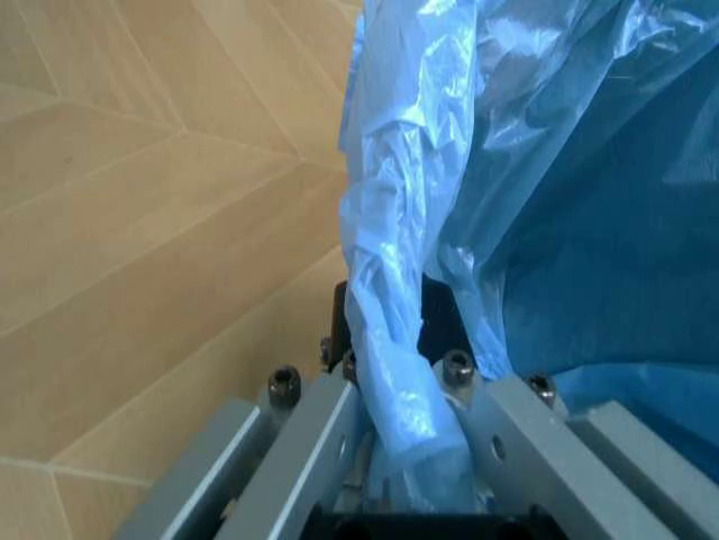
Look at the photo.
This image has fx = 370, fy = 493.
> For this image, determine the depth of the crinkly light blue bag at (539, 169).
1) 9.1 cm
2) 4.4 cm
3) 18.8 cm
3) 18.8 cm
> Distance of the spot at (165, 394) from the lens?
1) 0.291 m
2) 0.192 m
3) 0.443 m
3) 0.443 m
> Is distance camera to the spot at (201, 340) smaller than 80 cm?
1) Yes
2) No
1) Yes
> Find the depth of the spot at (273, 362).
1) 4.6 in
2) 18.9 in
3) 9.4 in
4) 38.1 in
2) 18.9 in
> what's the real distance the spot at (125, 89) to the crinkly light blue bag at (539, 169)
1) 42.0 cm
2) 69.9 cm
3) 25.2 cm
2) 69.9 cm
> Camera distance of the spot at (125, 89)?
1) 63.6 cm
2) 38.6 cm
1) 63.6 cm
